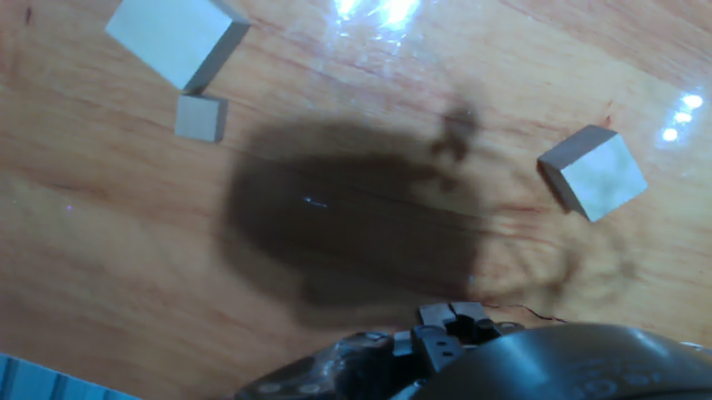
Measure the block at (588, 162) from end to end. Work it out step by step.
Physical span: about 6.4 cm
Endpoints: (572, 136), (616, 207)
Apparent span = sqrt((616 - 572)^2 + (207 - 136)^2) = 84 px
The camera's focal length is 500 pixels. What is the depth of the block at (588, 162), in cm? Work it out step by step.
Distance from the camera = focal length * physical span / apparent span = 500 * 6.4 / 84 = 38.1 cm
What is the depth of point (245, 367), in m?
0.458
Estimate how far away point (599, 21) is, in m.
0.385
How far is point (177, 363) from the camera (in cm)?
45.5
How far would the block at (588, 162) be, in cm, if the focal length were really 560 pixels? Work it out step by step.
Distance from the camera = focal length * physical span / apparent span = 560 * 6.4 / 84 = 42.7 cm
